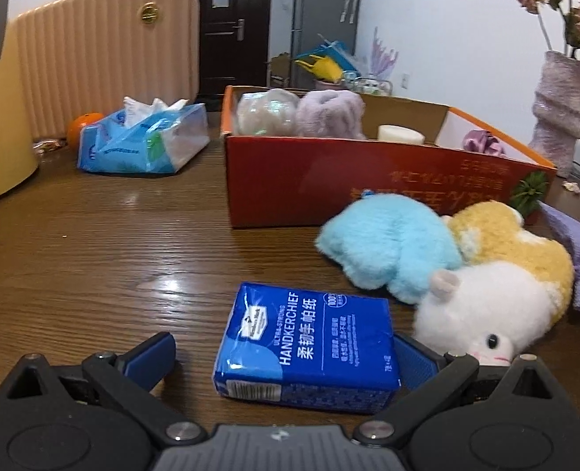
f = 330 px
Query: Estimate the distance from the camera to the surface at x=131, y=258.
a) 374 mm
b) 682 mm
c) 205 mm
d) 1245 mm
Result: c
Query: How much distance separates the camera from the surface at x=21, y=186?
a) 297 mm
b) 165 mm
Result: a
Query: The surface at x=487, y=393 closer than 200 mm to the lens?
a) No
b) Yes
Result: b
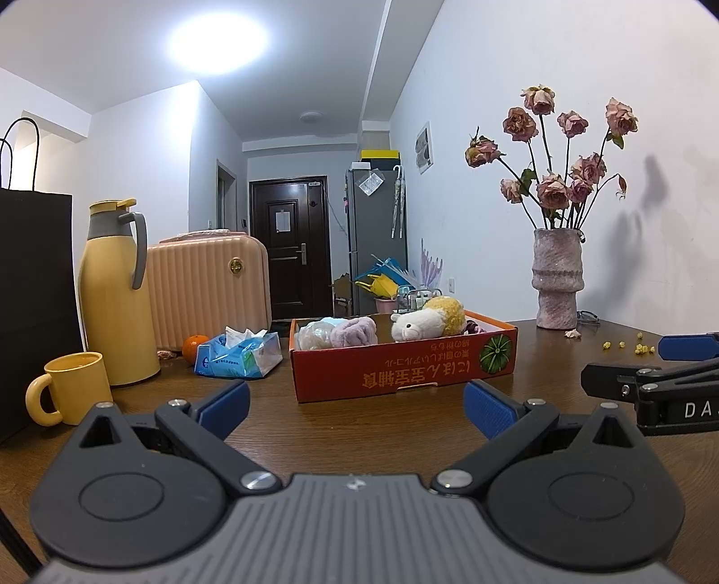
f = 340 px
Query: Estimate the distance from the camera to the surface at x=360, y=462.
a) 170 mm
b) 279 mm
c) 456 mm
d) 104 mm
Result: b
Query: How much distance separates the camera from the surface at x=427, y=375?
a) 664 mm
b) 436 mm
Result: b
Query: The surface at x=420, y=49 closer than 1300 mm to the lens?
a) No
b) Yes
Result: a
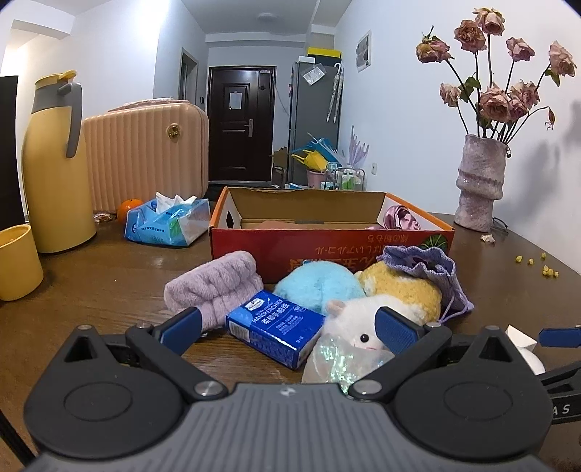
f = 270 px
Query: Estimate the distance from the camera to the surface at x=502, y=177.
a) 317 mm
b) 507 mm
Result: b
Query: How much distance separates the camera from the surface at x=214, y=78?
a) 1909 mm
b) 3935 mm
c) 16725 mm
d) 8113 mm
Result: b
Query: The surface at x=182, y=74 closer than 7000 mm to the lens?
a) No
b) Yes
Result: b
